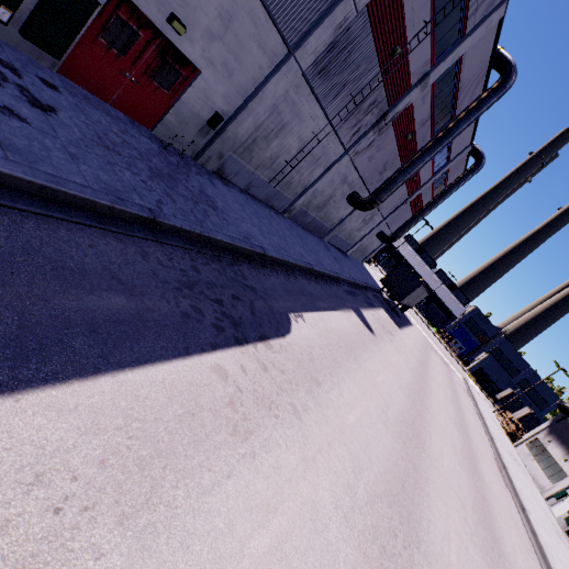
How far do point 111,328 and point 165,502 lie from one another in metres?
2.26

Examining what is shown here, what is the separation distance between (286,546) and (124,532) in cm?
218

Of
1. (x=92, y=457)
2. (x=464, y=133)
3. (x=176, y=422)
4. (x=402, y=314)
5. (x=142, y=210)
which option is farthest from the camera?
(x=402, y=314)

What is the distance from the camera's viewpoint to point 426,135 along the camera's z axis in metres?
24.2

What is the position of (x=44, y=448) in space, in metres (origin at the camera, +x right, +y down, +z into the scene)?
(-2.09, 1.45, 3.18)

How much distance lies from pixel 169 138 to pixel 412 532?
1288 centimetres

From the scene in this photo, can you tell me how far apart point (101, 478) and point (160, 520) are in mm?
714

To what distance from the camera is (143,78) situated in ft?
33.2

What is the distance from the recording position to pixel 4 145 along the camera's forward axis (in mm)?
5339

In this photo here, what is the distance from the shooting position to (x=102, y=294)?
5088 millimetres

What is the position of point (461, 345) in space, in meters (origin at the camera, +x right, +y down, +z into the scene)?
(38.90, 13.40, 73.95)

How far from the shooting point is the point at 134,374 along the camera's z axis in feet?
14.8

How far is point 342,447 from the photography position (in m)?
7.24

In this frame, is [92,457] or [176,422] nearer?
[92,457]

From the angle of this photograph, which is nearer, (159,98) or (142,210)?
(142,210)

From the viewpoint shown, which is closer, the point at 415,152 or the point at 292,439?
the point at 292,439

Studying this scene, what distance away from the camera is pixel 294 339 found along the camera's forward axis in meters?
9.39

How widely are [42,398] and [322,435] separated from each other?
199 inches

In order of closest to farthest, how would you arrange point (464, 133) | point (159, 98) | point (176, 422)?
point (176, 422) → point (159, 98) → point (464, 133)

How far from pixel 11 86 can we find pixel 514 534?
20133 mm

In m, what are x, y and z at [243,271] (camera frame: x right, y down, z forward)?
(-1.12, -0.34, 9.96)

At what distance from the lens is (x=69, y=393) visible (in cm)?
371

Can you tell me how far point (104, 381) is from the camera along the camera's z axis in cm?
412
